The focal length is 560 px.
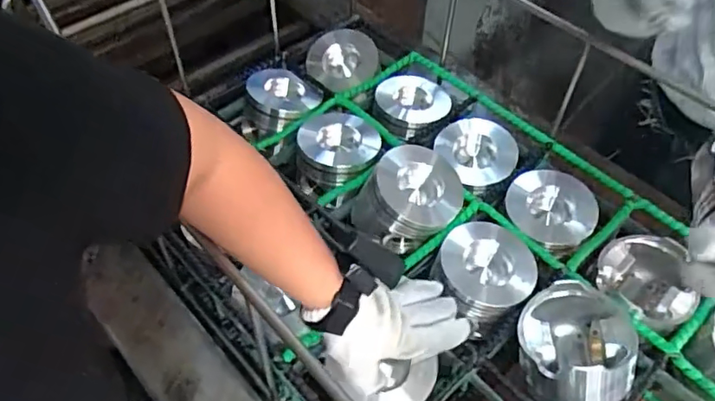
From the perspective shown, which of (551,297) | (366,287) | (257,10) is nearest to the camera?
(366,287)

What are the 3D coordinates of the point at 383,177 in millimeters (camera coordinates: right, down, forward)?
(33, -28, 689)

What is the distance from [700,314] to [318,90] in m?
0.563

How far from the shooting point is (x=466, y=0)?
4.641 feet

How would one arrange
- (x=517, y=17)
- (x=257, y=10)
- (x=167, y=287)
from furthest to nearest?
(x=517, y=17), (x=257, y=10), (x=167, y=287)

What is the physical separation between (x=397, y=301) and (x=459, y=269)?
16.4 centimetres

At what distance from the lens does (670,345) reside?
576 millimetres

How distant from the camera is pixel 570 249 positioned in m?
0.667

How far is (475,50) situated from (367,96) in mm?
855

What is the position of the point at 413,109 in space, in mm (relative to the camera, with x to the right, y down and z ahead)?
(80, -131, 799)

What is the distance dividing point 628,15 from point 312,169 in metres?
0.401

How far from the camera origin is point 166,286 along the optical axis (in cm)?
68.0

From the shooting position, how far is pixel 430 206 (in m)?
0.648

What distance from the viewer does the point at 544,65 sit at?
4.879 feet

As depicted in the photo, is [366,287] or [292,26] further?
[292,26]

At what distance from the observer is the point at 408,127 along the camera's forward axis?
2.563 ft

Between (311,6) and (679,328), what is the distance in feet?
2.912

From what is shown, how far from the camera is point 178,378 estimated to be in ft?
1.988

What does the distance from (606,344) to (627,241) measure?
161 mm

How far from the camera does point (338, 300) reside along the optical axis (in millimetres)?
488

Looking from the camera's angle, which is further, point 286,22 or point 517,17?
point 517,17

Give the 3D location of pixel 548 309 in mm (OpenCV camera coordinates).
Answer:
(206, 118, 602)

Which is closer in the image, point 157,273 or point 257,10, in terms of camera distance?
point 157,273
